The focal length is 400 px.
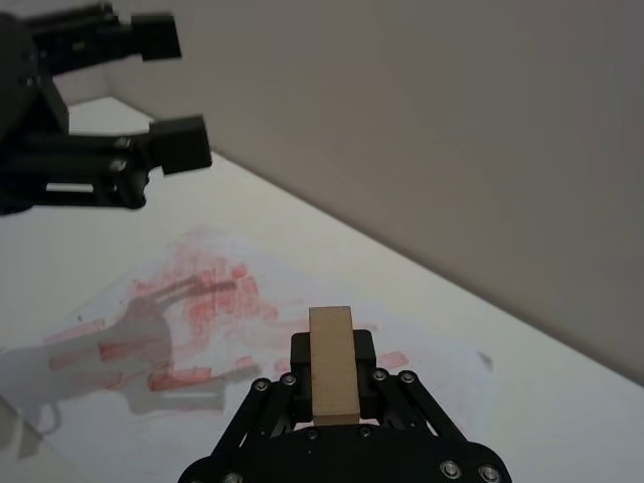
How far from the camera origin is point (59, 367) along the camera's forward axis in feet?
0.879

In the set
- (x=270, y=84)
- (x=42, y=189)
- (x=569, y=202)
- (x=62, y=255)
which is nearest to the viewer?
(x=42, y=189)

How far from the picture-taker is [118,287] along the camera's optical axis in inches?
12.67

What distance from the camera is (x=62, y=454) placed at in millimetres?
229

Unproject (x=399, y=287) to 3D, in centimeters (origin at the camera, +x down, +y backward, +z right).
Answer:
(3.9, -34.4, 6.9)

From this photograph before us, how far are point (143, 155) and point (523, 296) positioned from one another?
0.978 feet

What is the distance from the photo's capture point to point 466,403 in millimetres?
272

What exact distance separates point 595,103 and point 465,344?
183 millimetres

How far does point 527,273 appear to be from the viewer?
1.001ft

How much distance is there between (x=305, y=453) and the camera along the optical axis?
10.3 cm

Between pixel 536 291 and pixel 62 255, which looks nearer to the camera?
pixel 536 291

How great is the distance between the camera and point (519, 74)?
240mm

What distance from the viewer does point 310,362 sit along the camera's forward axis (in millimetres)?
150

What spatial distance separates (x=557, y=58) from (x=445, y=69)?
6.9 cm

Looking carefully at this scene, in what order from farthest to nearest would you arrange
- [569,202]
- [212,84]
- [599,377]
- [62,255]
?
[212,84], [62,255], [599,377], [569,202]

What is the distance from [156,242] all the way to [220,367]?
5.89 inches

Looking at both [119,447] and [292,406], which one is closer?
[292,406]

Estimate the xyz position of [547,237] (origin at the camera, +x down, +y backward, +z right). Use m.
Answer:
(-0.003, -0.280, 0.162)

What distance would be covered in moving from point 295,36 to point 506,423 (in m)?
0.340

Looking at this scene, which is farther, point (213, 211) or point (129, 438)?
point (213, 211)

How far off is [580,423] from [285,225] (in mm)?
282

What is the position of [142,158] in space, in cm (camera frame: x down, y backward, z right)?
(-3.0, -14.2, -6.4)

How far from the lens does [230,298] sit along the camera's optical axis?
323 mm
